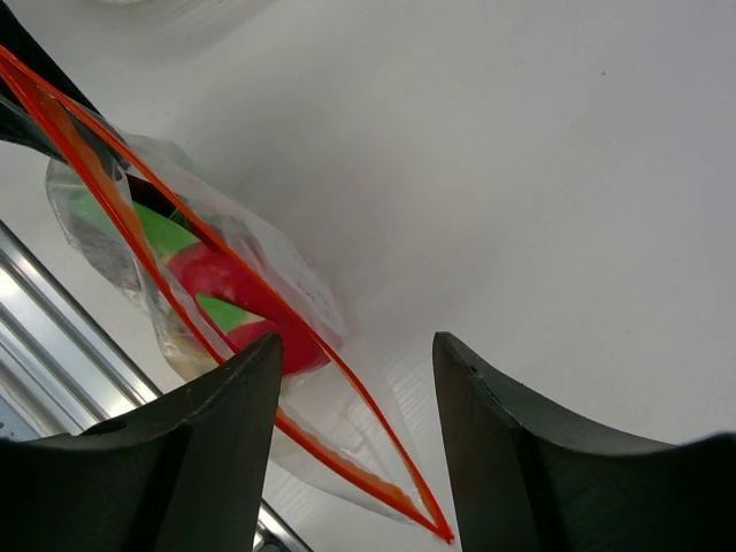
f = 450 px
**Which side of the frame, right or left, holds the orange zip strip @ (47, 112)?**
Left

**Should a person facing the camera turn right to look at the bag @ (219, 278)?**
Yes

